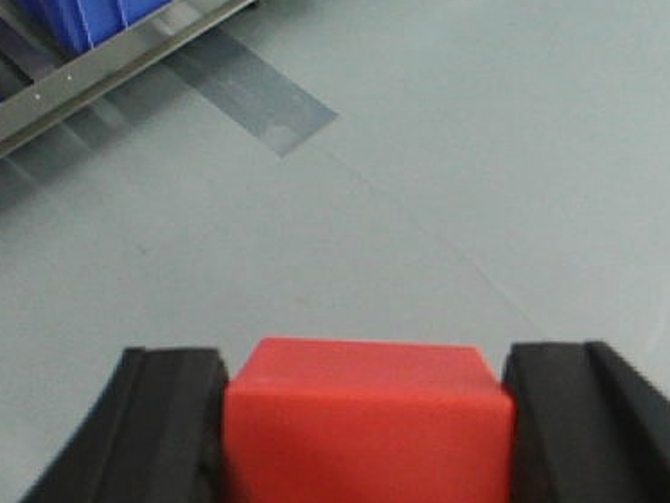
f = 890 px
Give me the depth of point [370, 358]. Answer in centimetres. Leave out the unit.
13.1
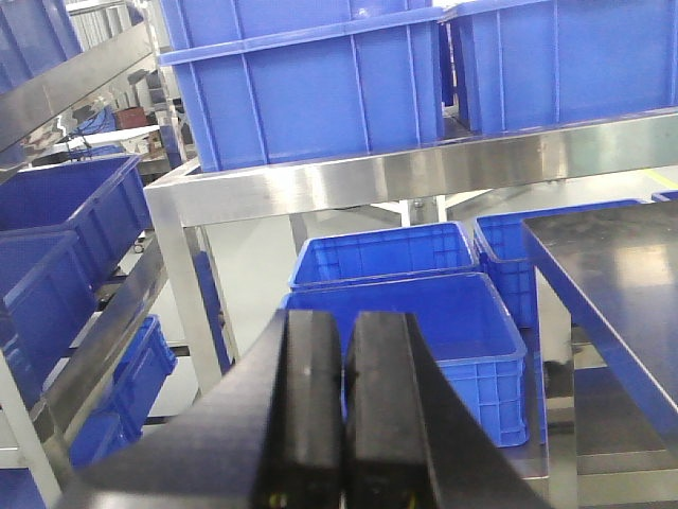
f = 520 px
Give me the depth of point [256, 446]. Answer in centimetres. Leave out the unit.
6.8
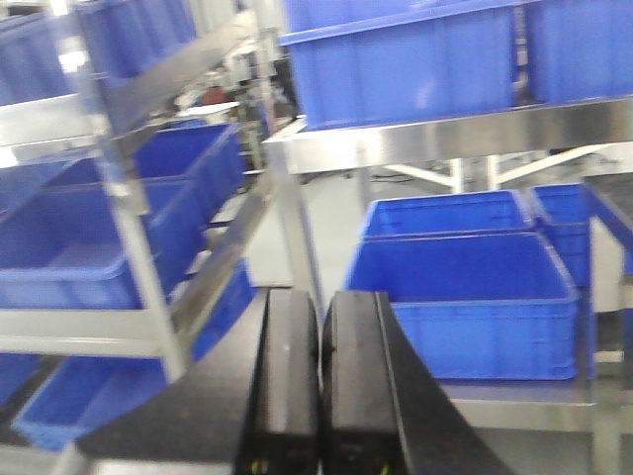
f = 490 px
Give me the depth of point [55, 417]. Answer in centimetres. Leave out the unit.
117.2
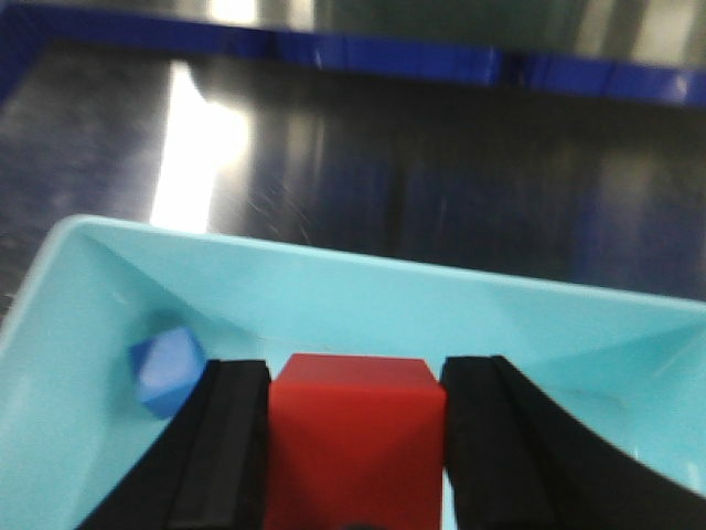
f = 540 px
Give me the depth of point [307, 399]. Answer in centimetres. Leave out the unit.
10.2
